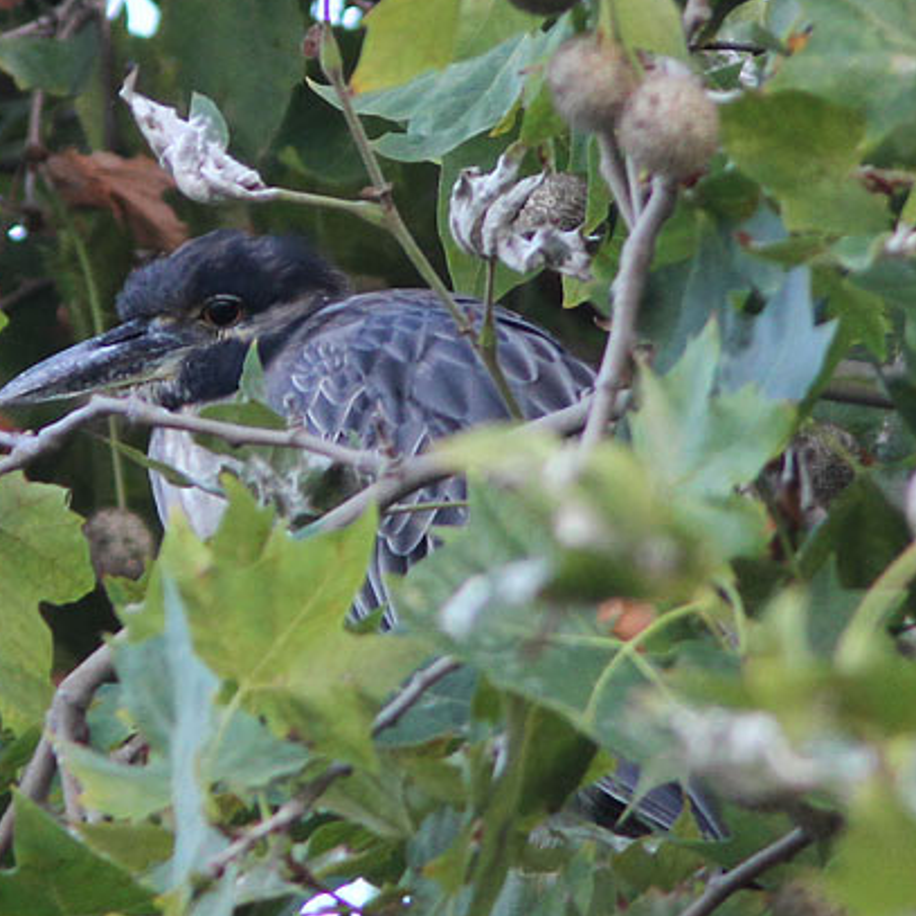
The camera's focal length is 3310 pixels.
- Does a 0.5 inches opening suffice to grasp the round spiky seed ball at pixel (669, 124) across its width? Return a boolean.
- false
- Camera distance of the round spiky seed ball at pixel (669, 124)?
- about 41.2 inches
